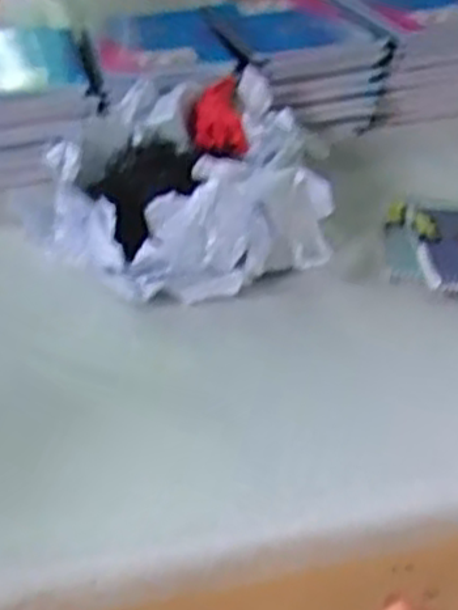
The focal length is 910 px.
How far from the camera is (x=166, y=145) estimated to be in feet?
3.07

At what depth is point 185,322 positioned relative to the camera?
2.739 ft

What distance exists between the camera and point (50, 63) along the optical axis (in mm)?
1078

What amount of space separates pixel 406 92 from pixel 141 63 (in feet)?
1.16

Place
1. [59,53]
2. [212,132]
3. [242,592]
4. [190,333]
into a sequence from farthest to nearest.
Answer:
1. [59,53]
2. [212,132]
3. [190,333]
4. [242,592]

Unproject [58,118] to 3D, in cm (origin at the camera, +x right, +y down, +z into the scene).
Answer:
(-18.9, -20.7, 100.6)

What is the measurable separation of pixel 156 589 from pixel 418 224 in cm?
48.8

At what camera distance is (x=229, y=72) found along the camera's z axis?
3.415 ft

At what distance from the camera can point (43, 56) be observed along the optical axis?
1084 millimetres

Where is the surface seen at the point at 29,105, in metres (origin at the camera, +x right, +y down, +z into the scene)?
(-0.220, -0.220, 0.997)

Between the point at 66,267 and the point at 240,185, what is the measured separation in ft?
0.60

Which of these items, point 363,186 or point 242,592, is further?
point 363,186

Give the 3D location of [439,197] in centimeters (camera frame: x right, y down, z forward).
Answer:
(22.9, -11.8, 100.3)

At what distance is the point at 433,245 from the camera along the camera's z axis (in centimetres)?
89.1

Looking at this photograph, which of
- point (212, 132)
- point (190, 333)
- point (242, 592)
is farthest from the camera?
point (212, 132)

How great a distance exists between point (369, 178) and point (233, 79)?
0.23 m

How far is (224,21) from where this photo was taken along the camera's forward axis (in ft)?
3.95

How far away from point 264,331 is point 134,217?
0.16 metres

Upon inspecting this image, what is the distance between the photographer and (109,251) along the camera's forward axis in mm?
840

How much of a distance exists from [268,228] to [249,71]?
288 millimetres

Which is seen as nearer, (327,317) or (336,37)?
(327,317)

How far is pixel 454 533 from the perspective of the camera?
2.207 feet

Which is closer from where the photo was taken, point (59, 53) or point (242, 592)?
point (242, 592)
